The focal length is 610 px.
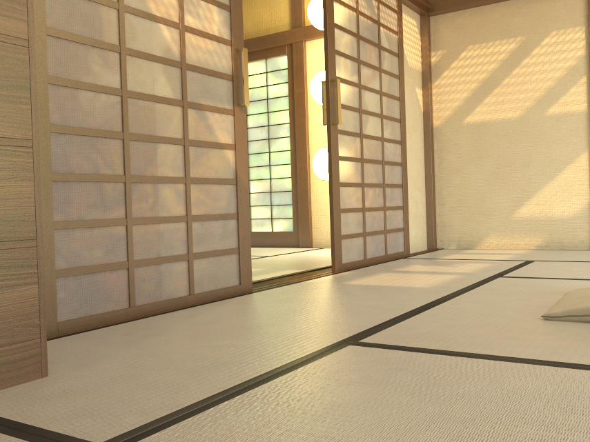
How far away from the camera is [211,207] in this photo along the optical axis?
3030mm

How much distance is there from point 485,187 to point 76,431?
4.97 meters

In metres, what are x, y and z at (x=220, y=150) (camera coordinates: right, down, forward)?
(-0.38, -0.36, 3.10)

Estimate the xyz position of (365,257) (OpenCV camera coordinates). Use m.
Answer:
(0.51, 0.27, 4.47)

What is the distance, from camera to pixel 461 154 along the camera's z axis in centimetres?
575

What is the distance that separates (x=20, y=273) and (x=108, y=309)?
89cm

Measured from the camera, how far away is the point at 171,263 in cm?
278

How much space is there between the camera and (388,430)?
1202 mm

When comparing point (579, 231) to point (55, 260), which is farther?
point (579, 231)

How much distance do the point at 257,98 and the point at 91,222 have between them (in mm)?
4787

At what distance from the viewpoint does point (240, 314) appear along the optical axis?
2564 mm

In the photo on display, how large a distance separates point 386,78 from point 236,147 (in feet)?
6.90

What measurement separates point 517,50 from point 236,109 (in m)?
3.34

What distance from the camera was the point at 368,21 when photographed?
4601 mm

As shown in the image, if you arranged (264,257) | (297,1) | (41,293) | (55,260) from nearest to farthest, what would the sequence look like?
(41,293), (55,260), (264,257), (297,1)

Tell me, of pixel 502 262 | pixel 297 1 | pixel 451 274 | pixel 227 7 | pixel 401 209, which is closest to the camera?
pixel 227 7

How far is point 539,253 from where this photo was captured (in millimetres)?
4983

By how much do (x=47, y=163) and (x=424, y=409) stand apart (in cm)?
162

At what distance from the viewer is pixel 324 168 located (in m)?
5.61

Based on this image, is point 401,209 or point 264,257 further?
point 264,257

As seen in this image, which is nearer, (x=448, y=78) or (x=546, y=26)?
(x=546, y=26)

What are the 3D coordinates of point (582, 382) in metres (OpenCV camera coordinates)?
(0.69, 0.39, 1.48)

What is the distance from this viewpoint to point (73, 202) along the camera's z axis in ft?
7.67
